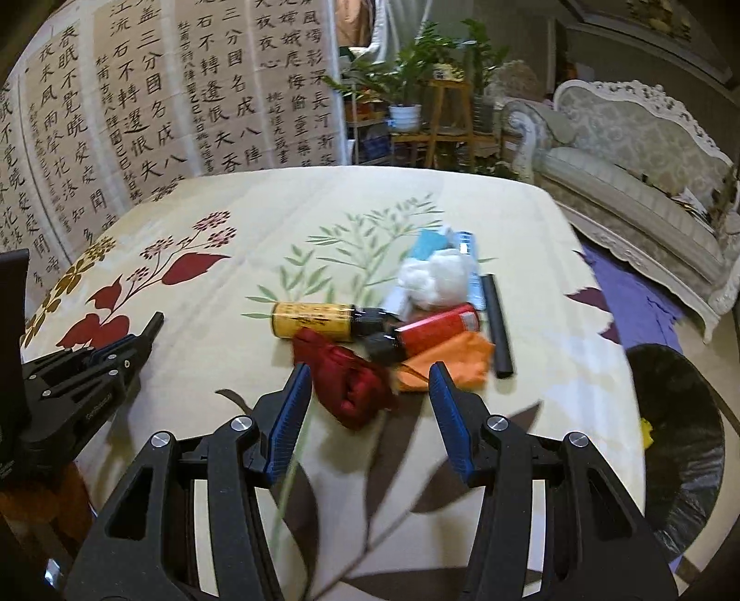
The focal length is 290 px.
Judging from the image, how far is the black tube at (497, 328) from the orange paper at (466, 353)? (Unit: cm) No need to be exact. About 4 centimetres apart.
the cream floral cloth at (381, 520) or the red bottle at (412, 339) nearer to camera Pretty sure it's the cream floral cloth.
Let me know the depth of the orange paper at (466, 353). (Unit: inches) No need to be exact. I'd say 6 inches.
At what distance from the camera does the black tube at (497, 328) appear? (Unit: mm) It's about 173 millimetres away.
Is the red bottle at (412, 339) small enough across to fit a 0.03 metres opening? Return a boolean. true
